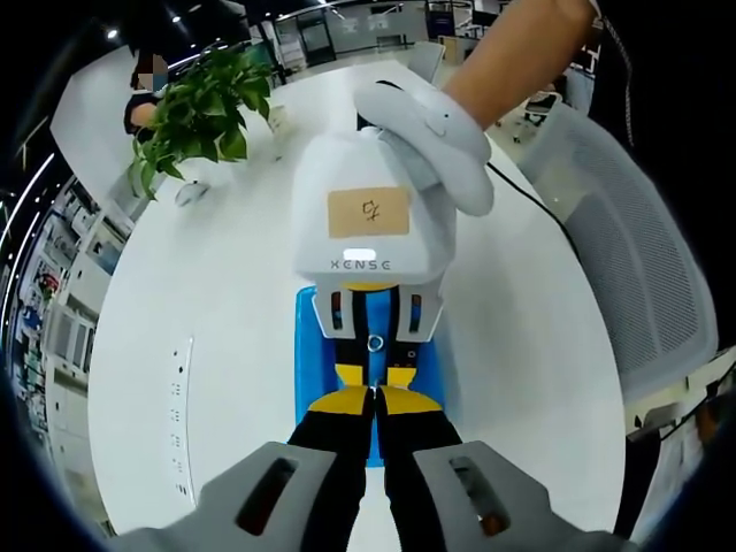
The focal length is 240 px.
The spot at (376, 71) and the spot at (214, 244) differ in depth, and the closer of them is the spot at (214, 244).
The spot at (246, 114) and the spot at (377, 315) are 1212 mm apart.
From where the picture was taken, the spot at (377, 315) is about 261 mm away.
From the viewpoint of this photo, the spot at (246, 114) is 872 mm away.
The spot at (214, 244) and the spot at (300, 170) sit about 403 mm from each other.
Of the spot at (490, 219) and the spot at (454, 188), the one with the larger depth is the spot at (490, 219).
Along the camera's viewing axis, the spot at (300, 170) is 83 mm out.
